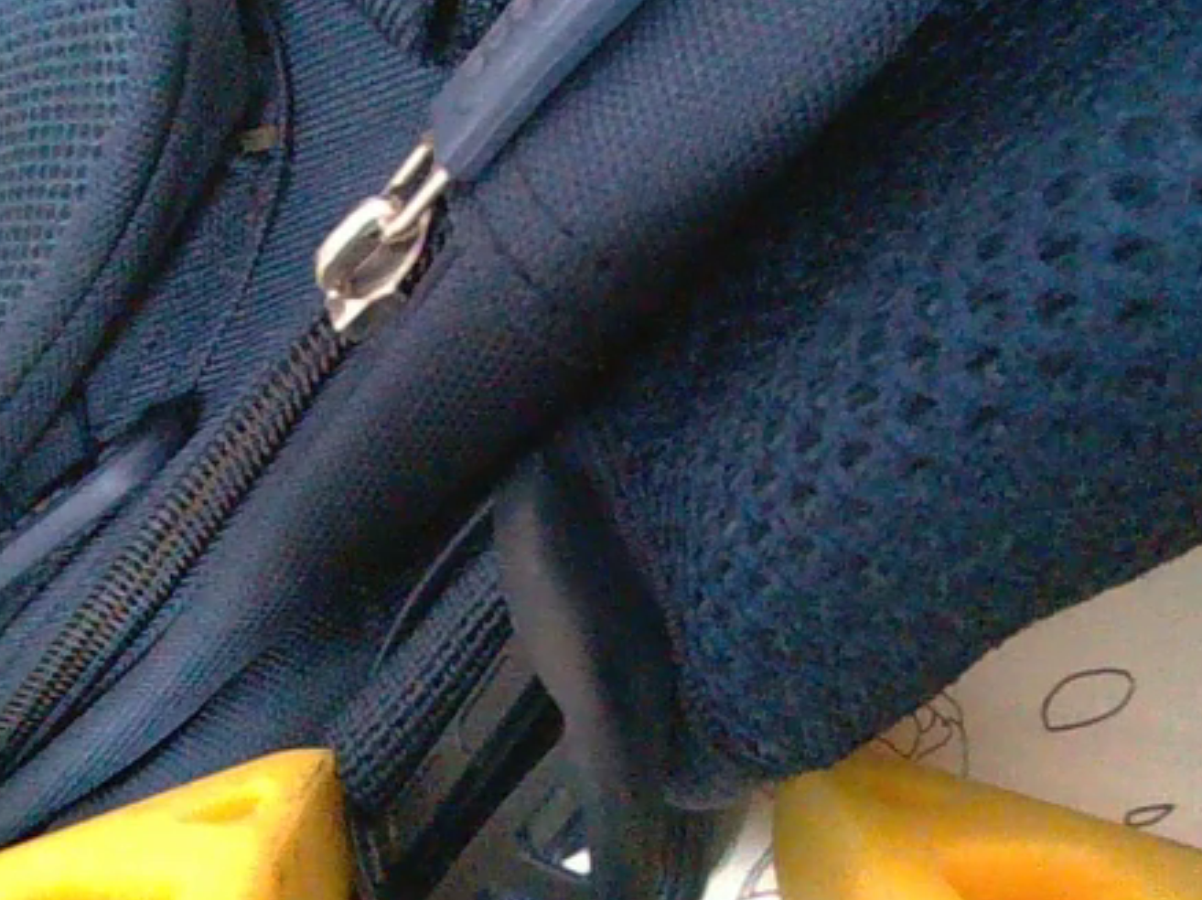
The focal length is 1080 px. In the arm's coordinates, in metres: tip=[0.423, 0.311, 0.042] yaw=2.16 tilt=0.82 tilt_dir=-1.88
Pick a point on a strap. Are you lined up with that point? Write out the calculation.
Strap: pixel (572, 648)
Going straight down, the gripper lands at: (565, 794)
Error right in the image ≈ 0.015 m
Error up in the image ≈ 0.014 m
Image right, in the arm's axes = (cos(yaw), sin(yaw)) = (cos(2.16), sin(2.16)) = (-0.556, 0.831)
Image up, in the arm's axes = (-sin(yaw), cos(yaw)) = (-0.831, -0.556)
Move = error right · image right + error up · image up = 0.015 · (-0.556, 0.831) + 0.014 · (-0.831, -0.556) = (-0.020, 0.005) m
Target = tip + move = (0.423, 0.311) + (-0.020, 0.005) = (0.403, 0.316) m
Length of the move = √((-0.020)² + 0.005²) = 0.021 m
Lined up (within 0.02 m)? 0.021 ≥ 0.02, so no
